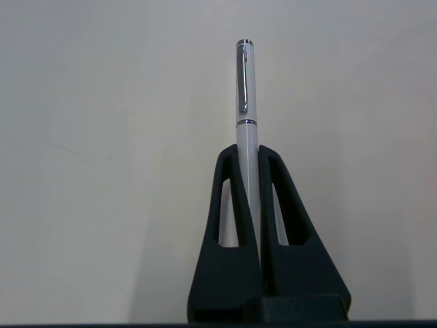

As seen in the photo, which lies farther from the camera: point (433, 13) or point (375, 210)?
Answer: point (433, 13)
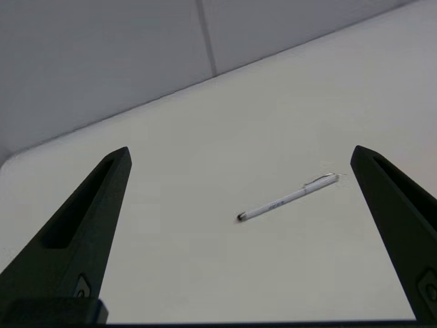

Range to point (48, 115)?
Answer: 20.0 inches
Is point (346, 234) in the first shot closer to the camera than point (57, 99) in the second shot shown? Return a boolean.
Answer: true
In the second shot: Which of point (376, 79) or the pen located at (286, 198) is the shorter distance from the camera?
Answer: the pen located at (286, 198)
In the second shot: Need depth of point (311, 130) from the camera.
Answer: 17.2 inches
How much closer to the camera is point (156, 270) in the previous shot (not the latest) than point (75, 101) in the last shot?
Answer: 14.9 inches
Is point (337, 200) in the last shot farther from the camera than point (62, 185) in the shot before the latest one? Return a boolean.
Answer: true
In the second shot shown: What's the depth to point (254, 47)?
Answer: 21.6 inches
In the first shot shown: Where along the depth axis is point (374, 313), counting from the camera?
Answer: 4.6 inches
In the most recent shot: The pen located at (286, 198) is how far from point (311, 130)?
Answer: 4.9 inches
